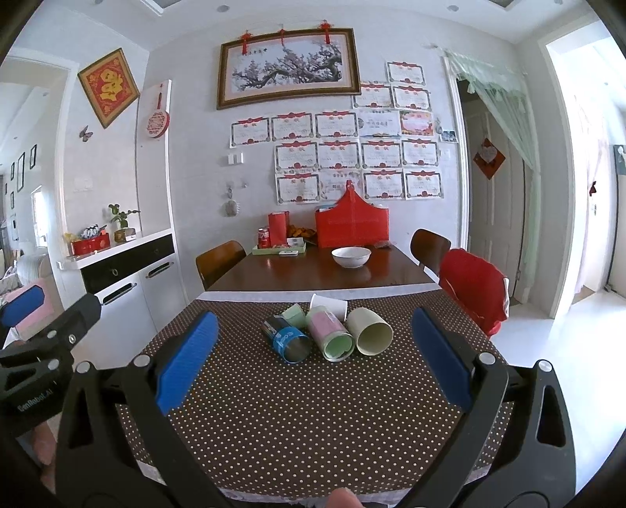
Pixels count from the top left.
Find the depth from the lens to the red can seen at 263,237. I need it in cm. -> 139.8 centimeters
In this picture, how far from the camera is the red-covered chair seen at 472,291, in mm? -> 680 millimeters
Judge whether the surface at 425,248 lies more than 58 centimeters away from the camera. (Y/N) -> Y
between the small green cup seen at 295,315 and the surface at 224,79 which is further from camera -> the surface at 224,79
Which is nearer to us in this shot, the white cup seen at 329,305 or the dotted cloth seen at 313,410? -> the dotted cloth
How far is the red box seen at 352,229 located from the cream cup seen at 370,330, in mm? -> 915 millimeters
